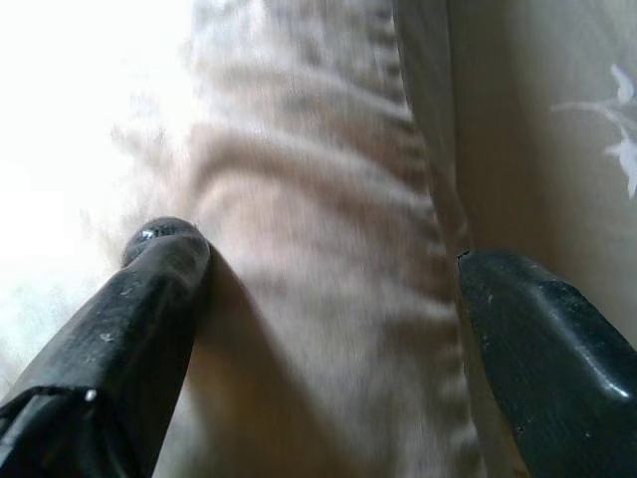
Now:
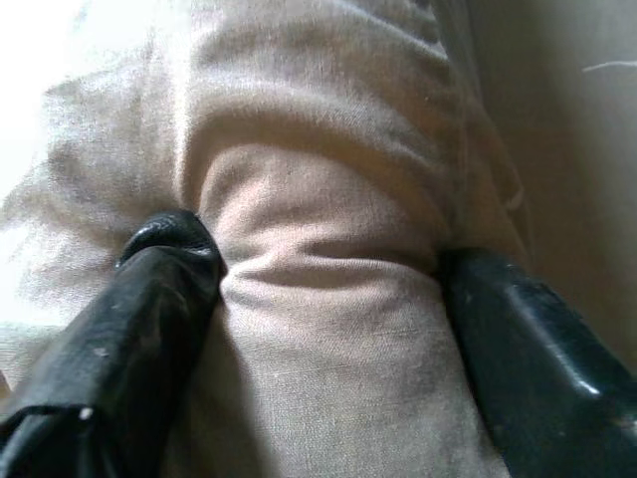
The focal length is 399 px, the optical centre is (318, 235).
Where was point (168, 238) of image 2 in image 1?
moved
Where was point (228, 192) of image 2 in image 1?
moved
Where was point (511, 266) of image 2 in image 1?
on the gripper
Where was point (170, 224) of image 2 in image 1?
moved
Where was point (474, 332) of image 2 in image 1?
on the gripper
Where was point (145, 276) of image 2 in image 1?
on the gripper
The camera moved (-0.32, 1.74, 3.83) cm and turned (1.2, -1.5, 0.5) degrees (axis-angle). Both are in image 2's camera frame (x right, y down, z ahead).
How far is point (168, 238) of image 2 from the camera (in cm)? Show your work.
Same point in image 1: it moved, so can't triangulate
Estimated depth ~ 8.4 cm
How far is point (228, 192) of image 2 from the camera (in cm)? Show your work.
Same point in image 1: it moved, so can't triangulate
Estimated depth ~ 8.3 cm
